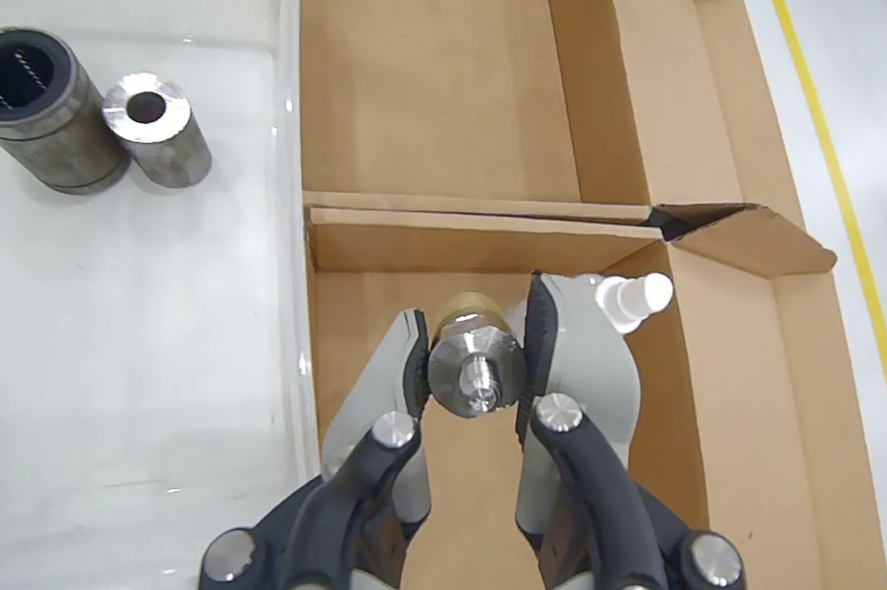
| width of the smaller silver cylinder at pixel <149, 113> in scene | 3.8 centimetres |
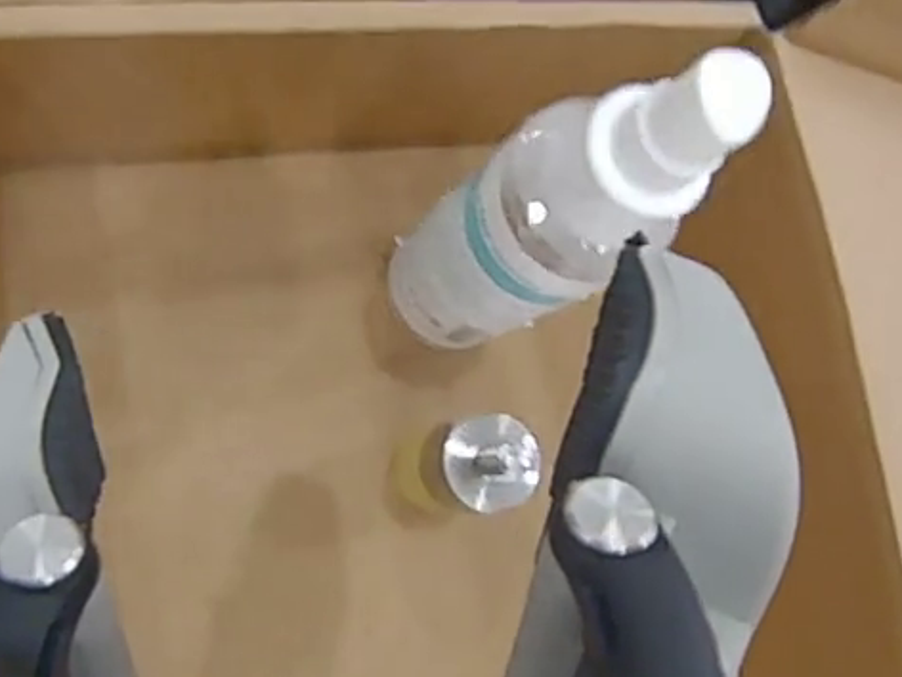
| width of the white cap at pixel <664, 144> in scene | 2.0 centimetres |
